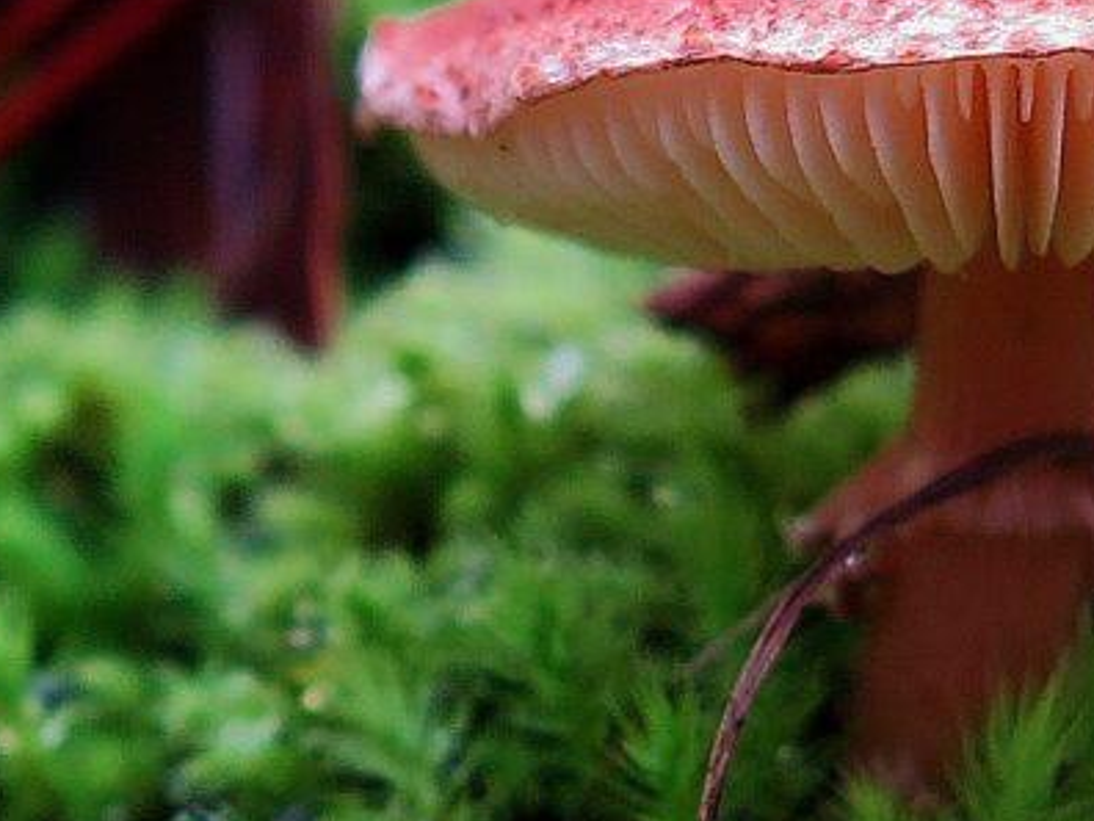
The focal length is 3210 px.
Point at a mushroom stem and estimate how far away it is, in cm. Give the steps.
Pixel: (990, 545)
Endpoints: (918, 794), (1037, 261)
Apparent size = √((1037 - 918)² + (794 - 261)²) = 546 px
Real size ≈ 1.8 cm
Distance = focal length × real size / apparent size = 3210 × 1.8 / 546 = 10.6 cm
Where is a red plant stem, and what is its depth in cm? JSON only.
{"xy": [53, 78], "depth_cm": 14.8}
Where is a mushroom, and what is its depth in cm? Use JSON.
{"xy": [1006, 183], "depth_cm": 9.4}
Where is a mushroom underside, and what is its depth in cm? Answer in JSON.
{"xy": [1040, 164], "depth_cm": 9.4}
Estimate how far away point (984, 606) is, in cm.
10.6
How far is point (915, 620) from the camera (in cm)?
10.7
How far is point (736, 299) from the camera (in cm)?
12.0
